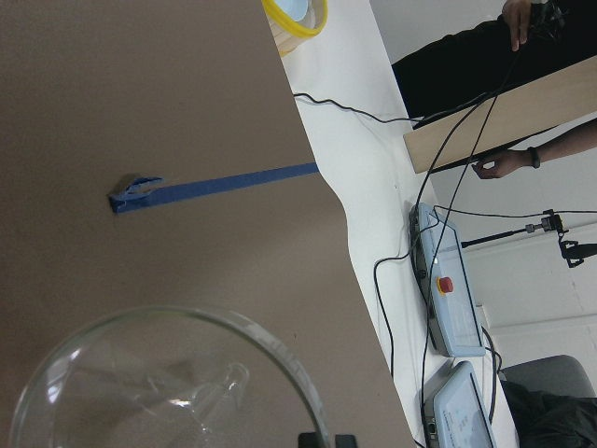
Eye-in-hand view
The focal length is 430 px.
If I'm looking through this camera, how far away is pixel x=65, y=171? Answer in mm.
210 millimeters
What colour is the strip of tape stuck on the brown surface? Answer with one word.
Blue
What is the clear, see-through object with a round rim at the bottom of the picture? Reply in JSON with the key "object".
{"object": "glass bowl"}
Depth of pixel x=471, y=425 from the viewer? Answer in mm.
727 millimeters
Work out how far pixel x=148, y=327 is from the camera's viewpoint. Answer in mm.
219 millimeters
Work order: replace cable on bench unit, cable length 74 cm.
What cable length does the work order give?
The work order gives a cable length of 74 cm.
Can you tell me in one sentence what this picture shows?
A clear bowl and a strip of tape are on a brown board, beside a white table with cables and control tablets, while a person in dark clothes holds a wooden panel.
